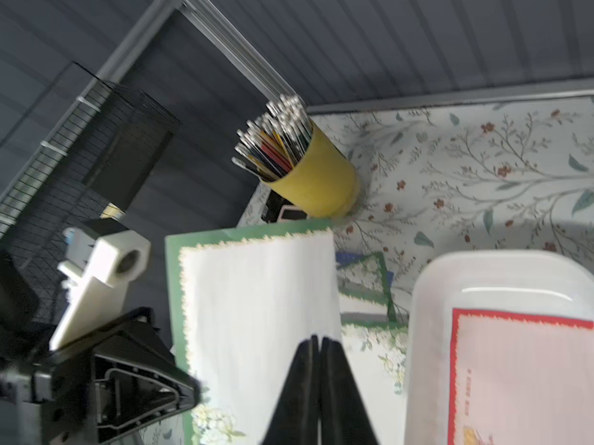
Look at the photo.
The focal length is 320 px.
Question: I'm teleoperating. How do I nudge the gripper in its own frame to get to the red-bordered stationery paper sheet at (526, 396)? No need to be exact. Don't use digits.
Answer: eighteen centimetres right, twenty-one centimetres down, twelve centimetres forward

